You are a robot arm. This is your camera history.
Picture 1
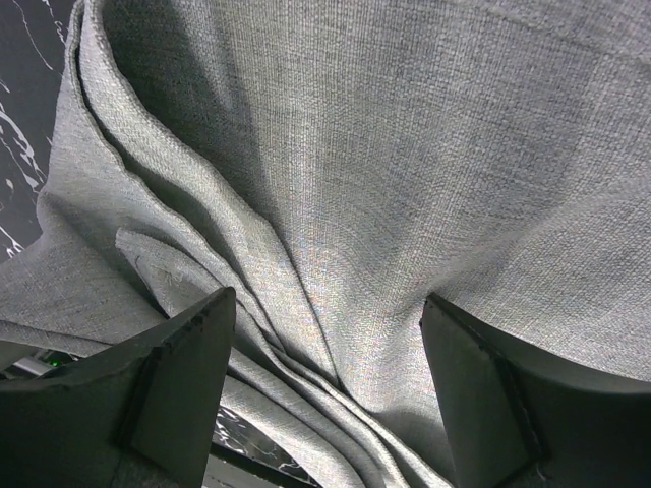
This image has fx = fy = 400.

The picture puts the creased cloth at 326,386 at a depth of 0.200 metres.
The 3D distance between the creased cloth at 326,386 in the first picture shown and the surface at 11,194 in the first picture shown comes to 0.201 metres.
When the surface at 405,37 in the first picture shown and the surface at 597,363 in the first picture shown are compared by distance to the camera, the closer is the surface at 405,37 in the first picture shown.
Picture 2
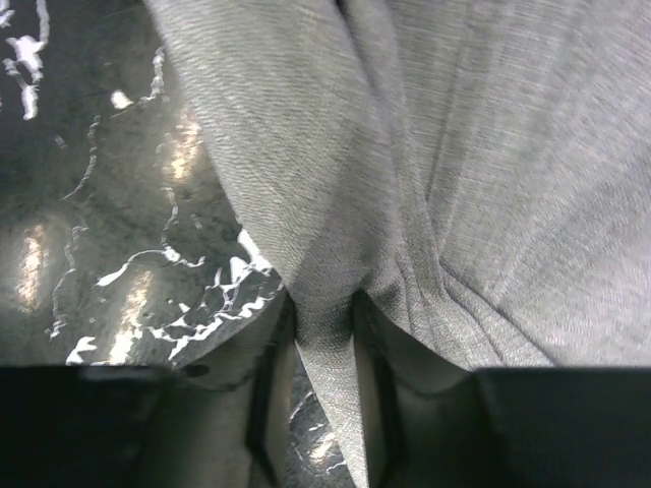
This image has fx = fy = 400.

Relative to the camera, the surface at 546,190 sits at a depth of 0.126 metres.
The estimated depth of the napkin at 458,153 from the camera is 0.124 metres.
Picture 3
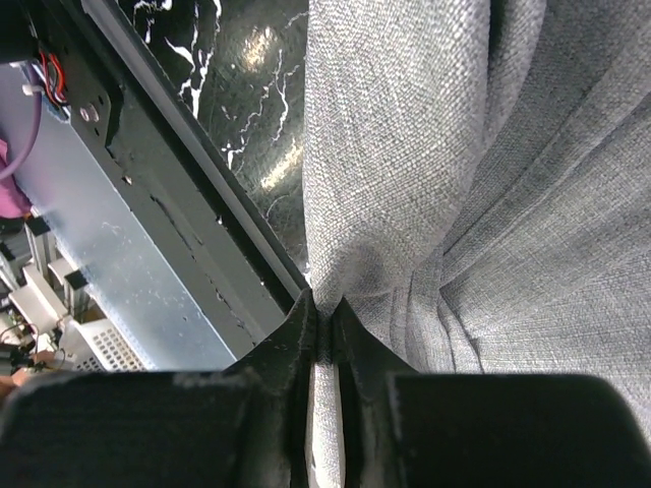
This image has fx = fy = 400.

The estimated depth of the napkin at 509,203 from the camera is 0.119 metres.
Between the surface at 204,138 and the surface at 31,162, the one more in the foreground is the surface at 204,138.
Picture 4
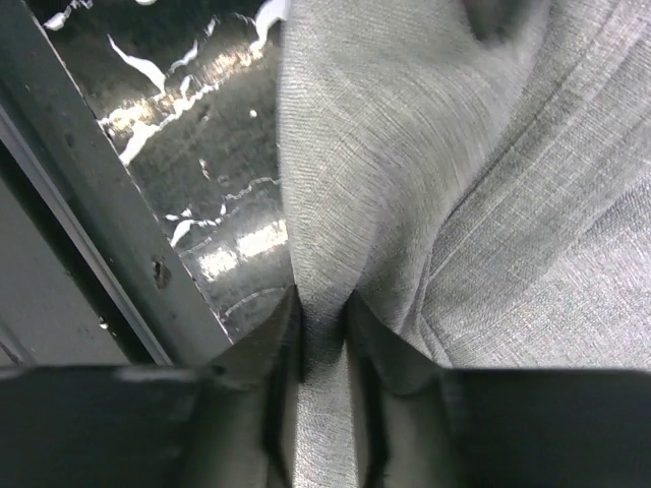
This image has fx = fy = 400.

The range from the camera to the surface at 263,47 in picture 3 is 0.167 metres.
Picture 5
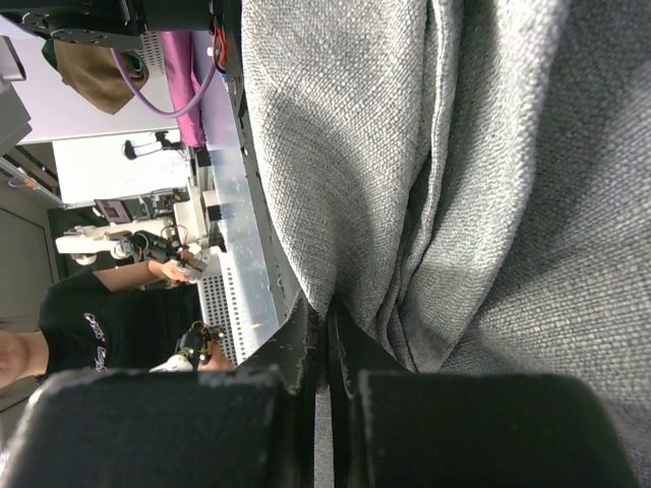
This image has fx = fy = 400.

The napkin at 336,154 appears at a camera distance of 0.109 metres.
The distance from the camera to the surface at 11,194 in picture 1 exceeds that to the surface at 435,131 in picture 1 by 0.109 metres.
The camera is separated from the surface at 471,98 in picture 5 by 0.091 metres.
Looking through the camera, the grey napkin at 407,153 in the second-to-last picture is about 0.123 metres away.
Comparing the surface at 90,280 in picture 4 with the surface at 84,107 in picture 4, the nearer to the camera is the surface at 84,107 in picture 4.
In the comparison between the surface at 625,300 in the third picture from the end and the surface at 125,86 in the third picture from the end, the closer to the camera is the surface at 625,300 in the third picture from the end.
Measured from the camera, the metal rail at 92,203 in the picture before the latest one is 0.151 metres away.
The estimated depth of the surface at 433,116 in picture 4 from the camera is 0.119 metres.
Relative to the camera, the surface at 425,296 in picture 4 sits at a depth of 0.150 metres.
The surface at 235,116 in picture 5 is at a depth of 0.374 metres.
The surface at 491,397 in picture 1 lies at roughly 0.084 metres from the camera.
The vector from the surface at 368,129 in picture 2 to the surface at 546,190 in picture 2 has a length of 0.062 metres.
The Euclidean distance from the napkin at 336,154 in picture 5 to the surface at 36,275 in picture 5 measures 4.560 metres.
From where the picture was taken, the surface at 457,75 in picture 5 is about 0.094 metres away.
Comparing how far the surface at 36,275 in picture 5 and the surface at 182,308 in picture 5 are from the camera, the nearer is the surface at 182,308 in picture 5.
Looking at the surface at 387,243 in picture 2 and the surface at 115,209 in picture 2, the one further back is the surface at 115,209 in picture 2.
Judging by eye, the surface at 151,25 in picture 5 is 0.308 metres from the camera.
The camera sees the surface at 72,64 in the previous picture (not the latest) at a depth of 0.135 metres.
